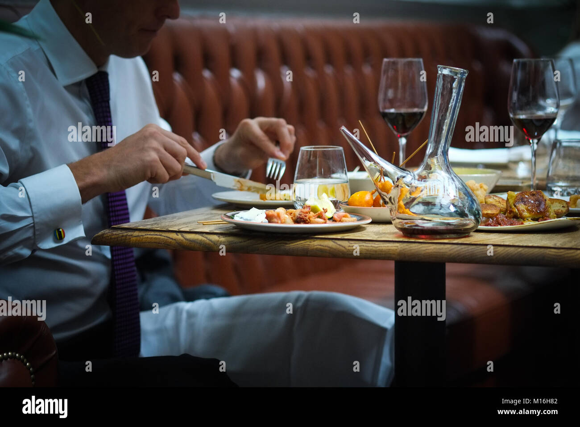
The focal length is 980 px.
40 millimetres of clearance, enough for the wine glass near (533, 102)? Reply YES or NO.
NO
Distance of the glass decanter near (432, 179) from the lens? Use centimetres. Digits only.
132.3
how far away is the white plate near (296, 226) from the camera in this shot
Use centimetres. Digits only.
131.2
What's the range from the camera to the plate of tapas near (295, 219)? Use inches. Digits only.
54.0
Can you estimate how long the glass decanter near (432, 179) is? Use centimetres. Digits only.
23.3
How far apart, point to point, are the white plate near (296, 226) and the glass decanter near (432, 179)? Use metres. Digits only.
0.195
